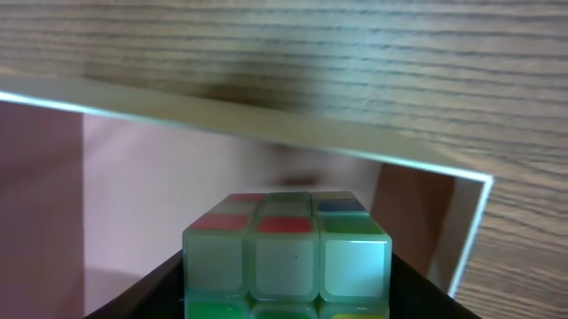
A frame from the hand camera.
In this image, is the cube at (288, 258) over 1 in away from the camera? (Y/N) Y
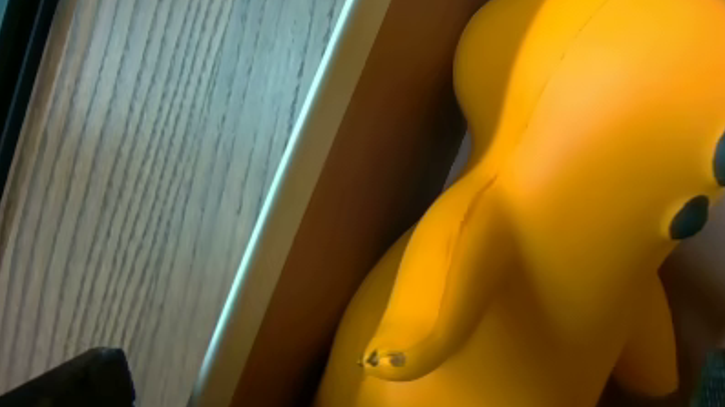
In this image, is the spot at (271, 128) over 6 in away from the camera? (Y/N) Y
